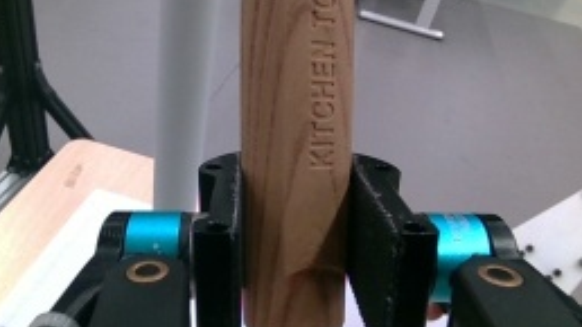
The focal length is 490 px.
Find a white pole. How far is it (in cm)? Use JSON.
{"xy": [183, 48], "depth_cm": 16.4}
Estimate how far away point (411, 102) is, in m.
2.101
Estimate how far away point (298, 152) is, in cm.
8.8
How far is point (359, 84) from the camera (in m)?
2.152
